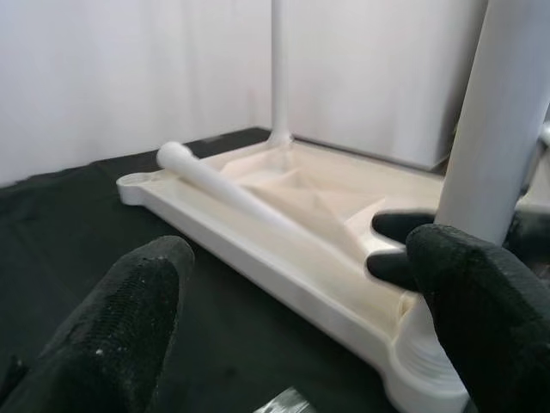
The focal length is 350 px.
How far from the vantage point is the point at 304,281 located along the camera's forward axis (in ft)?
1.034

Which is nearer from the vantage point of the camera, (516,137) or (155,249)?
(155,249)

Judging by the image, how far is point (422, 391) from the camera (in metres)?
0.230

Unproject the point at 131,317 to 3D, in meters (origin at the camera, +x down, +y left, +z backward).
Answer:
(0.021, 0.027, -0.065)

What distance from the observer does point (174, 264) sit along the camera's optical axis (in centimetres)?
8.3

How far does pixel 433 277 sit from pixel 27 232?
1.570 feet

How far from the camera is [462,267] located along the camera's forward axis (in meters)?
0.075

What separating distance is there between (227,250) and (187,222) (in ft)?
0.271

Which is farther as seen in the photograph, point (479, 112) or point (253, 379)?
point (253, 379)

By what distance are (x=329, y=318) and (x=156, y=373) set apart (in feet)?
0.787

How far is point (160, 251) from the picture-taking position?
0.083 meters

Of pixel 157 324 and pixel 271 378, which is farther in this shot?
pixel 271 378

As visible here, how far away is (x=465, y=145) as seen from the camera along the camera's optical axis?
0.191 m

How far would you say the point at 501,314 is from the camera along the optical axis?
0.209ft

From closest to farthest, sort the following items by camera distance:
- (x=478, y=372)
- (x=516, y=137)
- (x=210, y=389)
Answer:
(x=478, y=372) < (x=516, y=137) < (x=210, y=389)

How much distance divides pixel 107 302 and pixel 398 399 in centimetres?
24.0

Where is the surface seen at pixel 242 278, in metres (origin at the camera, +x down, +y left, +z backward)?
(0.070, 0.033, -0.340)

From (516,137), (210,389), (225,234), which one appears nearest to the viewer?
(516,137)

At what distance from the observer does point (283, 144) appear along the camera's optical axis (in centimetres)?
69.4

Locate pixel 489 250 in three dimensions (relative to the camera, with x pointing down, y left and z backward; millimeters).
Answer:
(9, -44, -73)

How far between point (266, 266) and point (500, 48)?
23.8 centimetres

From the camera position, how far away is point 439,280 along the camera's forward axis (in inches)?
3.24

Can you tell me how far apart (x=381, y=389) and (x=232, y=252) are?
0.180 metres
